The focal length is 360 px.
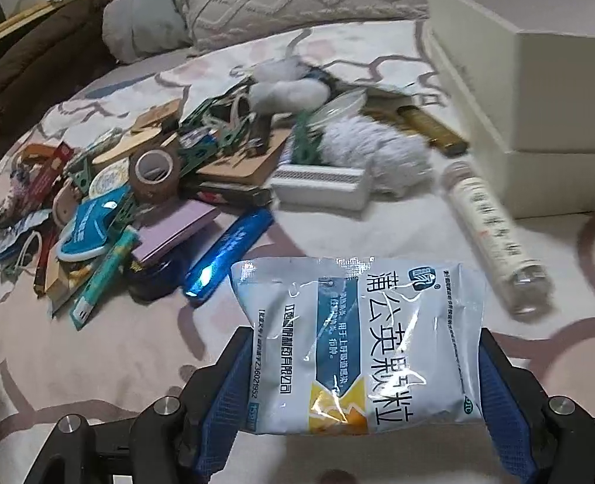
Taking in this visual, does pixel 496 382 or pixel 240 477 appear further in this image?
pixel 240 477

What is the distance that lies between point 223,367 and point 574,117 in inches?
7.66

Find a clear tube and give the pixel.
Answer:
[495,235]

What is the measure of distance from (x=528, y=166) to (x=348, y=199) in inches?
4.28

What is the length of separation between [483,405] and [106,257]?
239mm

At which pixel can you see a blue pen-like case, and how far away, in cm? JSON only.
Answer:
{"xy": [226, 253], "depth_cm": 22.5}

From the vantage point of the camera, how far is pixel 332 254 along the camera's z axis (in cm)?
20.2

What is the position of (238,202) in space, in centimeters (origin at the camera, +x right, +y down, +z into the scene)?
(-4.2, -2.7, 25.1)

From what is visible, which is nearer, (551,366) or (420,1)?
(551,366)

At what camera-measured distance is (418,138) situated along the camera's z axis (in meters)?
0.22

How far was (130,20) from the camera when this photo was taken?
778 millimetres

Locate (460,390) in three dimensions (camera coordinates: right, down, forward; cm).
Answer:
(4.4, 4.2, 8.7)

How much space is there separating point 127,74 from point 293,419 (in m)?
0.96

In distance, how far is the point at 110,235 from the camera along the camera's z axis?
0.23 metres

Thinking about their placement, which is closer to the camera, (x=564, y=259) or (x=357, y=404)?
(x=357, y=404)

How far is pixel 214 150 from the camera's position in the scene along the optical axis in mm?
292

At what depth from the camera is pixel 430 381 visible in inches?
3.58

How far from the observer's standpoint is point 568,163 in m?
0.16

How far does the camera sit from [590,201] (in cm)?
16.9
